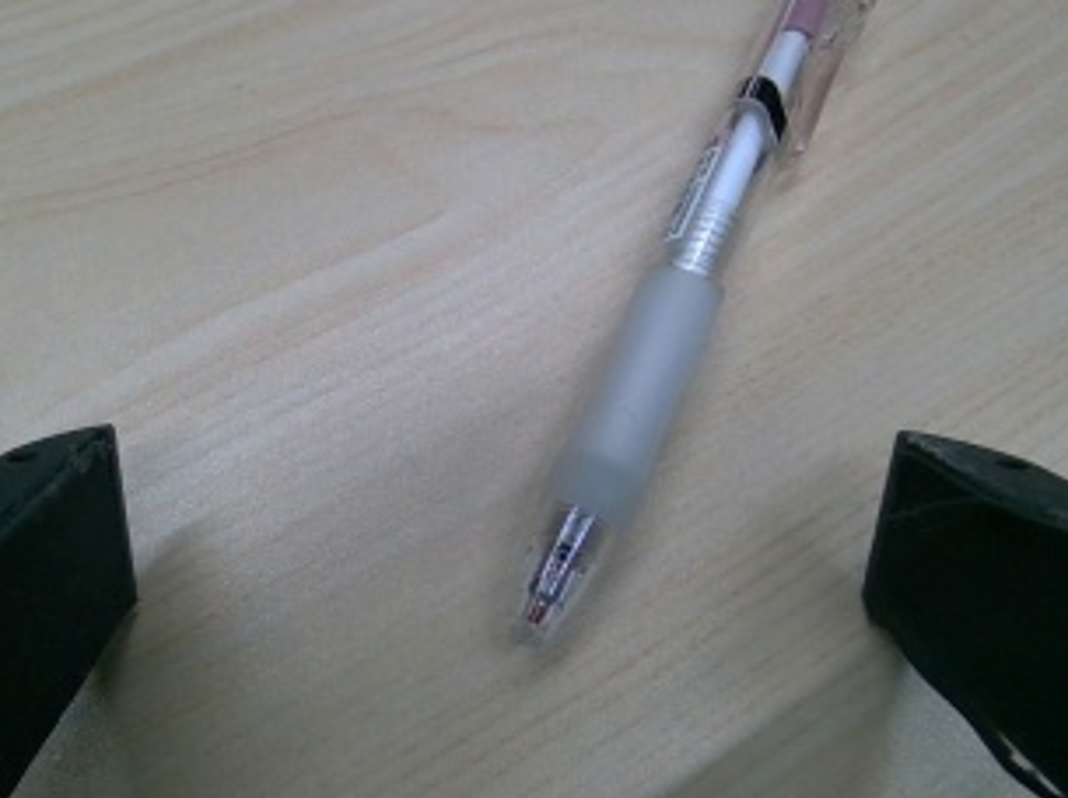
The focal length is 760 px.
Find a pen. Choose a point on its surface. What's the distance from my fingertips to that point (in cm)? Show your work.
Where the fingertips would meet: pixel (495, 470), depth: about 11.4 cm
Pen: pixel (604, 467), depth: about 9.4 cm
Forward = object depth - fingertip depth = 9.4 - 11.4 = -2.0 cm
Right of the fingertips: about 1.2 cm
Down from the fingertips: about -0.2 cm
Distance = sqrt(forward^2 + right^2 + down^2) = sqrt((-2.0)^2 + 1.2^2 + (-0.2)^2) = 2.3 cm
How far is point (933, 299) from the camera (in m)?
0.117
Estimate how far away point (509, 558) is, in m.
0.099
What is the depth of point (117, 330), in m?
0.115
